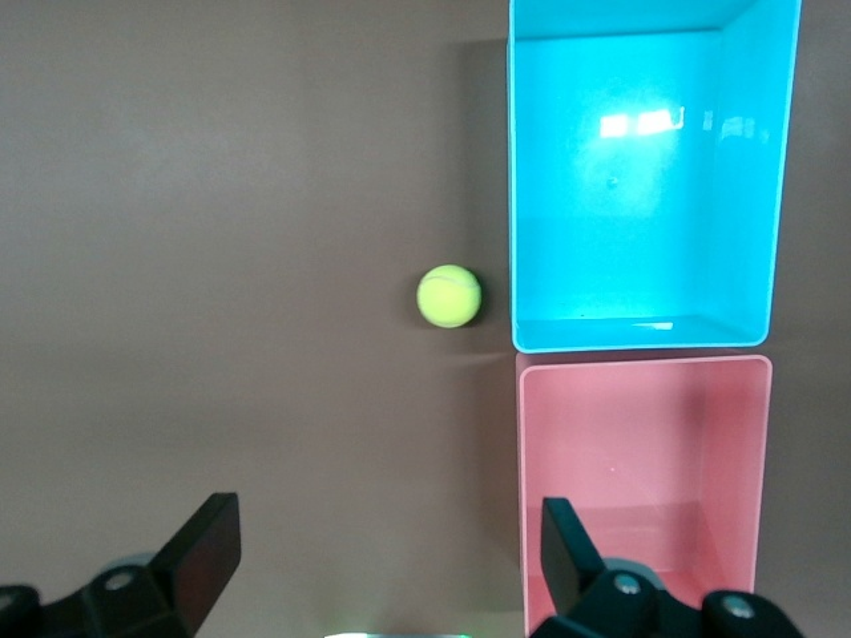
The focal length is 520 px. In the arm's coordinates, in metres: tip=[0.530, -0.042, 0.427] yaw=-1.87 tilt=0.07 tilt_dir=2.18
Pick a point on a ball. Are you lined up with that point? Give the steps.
Ball: pixel (450, 297)
Where the gripper would land: (431, 315)
Gap right in the picture ~ 0.020 m
Gap up in the picture ~ 0.020 m
Picture right, in the arm's axes = (cos(yaw), sin(yaw)) = (cos(-1.87), sin(-1.87)) = (-0.295, -0.956)
Picture up, in the arm's axes = (-sin(yaw), cos(yaw)) = (0.956, -0.295)
Move = gap right * picture right + gap up * picture up = 0.020 * (-0.295, -0.956) + 0.020 * (0.956, -0.295) = (0.013, -0.025) m
Goal = tip + move = (0.530, -0.042) + (0.013, -0.025) = (0.543, -0.067) m
Length of the move = sqrt(0.013**2 + (-0.025)**2) = 0.028 m
Lined up (within 0.02 m)? 0.028 >= 0.02, so no
